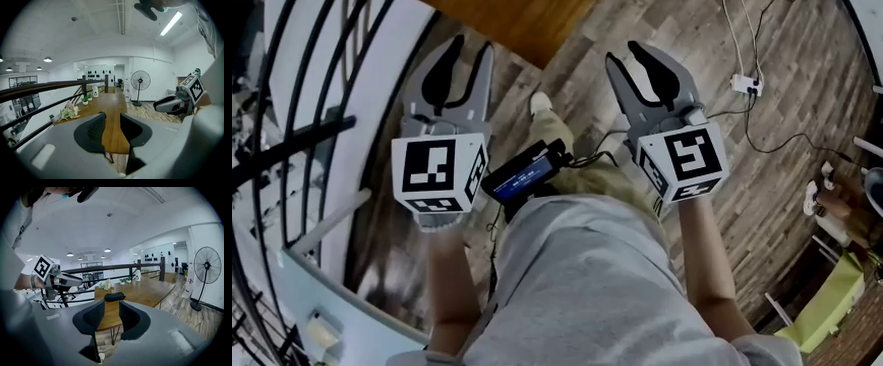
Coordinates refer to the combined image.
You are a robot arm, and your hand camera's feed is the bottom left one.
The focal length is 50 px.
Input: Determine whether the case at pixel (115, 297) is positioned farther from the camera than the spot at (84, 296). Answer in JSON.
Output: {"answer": false}
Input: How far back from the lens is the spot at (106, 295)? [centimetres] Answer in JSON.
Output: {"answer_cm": 41.1}
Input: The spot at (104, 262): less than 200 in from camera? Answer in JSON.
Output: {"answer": false}
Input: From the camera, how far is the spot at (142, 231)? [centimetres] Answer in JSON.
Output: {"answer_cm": 182.8}
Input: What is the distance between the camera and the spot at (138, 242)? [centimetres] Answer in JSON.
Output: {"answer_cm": 229.1}
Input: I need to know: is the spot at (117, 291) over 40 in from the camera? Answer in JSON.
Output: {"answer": false}
